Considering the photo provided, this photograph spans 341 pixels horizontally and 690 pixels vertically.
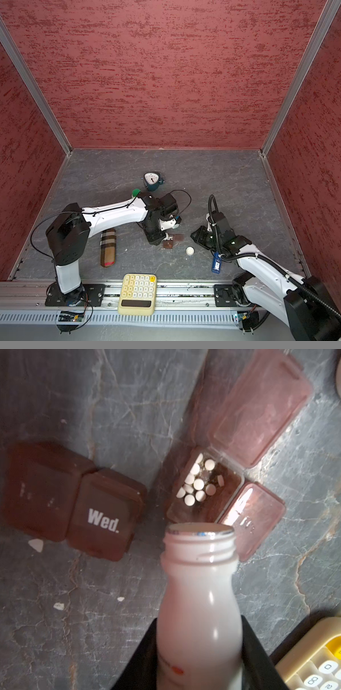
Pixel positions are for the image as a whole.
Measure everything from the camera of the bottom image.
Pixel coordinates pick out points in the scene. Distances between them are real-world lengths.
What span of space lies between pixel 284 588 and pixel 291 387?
134mm

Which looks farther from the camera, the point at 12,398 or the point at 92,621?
the point at 92,621

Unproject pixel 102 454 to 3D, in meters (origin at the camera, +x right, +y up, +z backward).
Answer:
(-0.035, 0.033, -0.110)

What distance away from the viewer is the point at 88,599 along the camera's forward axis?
151 mm

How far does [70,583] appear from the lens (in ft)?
0.476

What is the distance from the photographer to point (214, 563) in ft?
0.204

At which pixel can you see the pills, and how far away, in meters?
(198, 482), 0.107 meters

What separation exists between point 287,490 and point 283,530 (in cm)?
2.8

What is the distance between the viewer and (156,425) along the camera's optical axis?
0.103 meters

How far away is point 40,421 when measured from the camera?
0.106 metres

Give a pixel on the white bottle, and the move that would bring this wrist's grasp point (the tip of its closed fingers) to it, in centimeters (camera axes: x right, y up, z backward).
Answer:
[199, 600], offset (-0.3, 2.5, 2.9)

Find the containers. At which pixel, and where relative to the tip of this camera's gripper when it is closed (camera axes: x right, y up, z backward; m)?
(102,514), offset (-0.045, 0.053, -0.005)

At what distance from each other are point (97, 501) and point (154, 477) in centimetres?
3.4

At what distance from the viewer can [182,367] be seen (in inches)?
3.63

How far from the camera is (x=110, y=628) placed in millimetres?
162

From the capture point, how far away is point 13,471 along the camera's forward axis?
92 mm

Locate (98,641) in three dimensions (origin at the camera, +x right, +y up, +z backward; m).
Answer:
(-0.057, -0.093, -0.168)

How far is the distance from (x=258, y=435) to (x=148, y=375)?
0.059 meters

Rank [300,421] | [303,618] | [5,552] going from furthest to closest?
[303,618]
[5,552]
[300,421]

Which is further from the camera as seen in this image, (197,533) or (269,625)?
(269,625)
